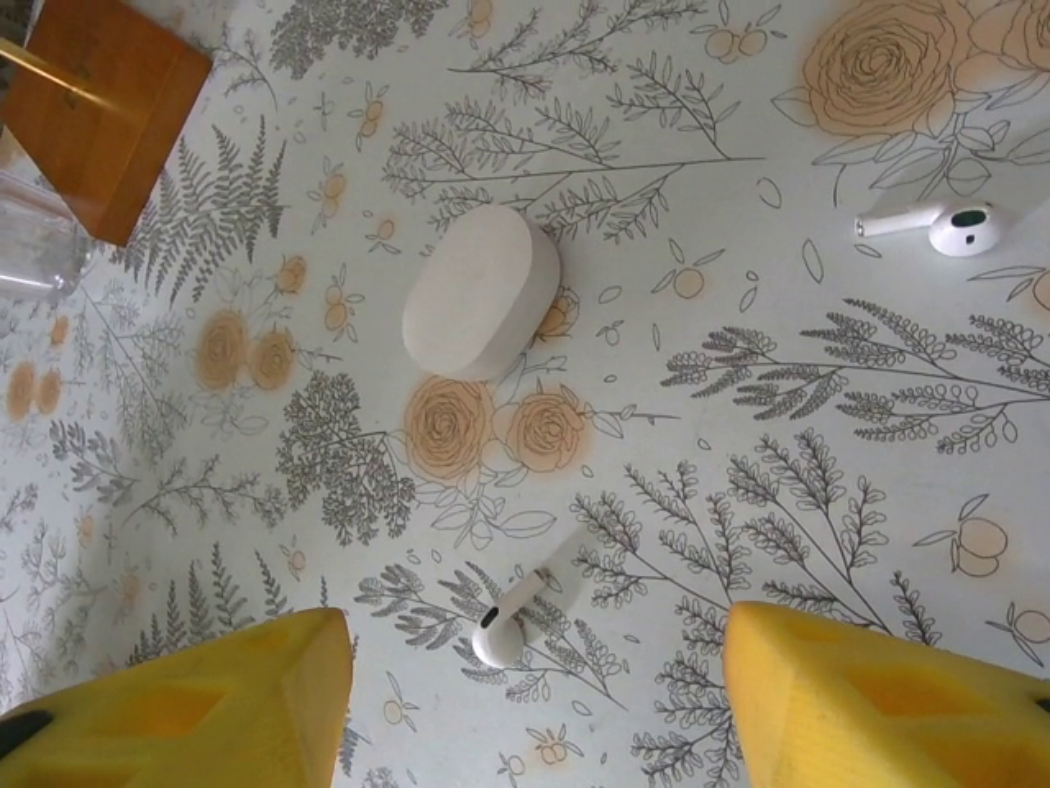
Of the pair the white charging case and the earbud seen at (963, 229), the one farther out is the white charging case.
From the image, the width of the white charging case is estimated at 43 mm.
